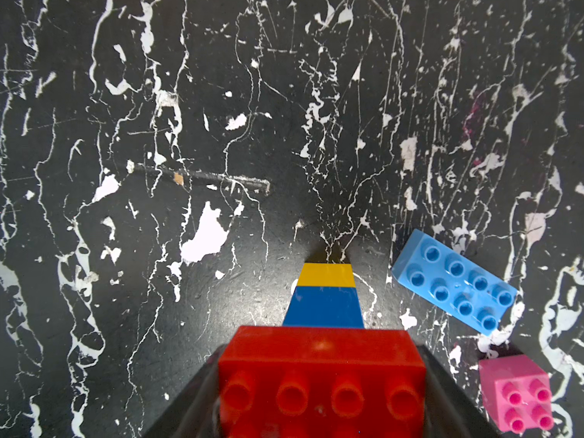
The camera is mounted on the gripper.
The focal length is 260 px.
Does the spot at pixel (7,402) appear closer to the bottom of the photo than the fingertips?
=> yes
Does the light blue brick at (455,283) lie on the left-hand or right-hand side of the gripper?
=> right
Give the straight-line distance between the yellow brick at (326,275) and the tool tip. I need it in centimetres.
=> roughly 5.9 cm
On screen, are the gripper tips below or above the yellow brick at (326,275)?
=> below
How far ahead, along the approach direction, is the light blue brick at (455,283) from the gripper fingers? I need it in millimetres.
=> roughly 57 mm
